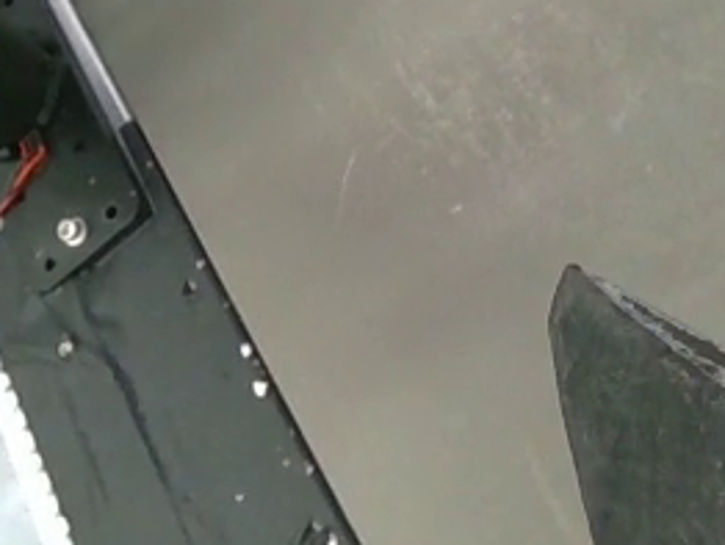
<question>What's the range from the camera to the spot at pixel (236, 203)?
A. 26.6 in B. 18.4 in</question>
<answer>B</answer>
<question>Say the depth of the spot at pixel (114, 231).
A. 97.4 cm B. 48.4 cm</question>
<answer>B</answer>
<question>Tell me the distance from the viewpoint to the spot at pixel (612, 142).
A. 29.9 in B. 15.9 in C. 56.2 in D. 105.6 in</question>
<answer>B</answer>
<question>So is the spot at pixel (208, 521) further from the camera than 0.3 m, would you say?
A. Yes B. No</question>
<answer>A</answer>
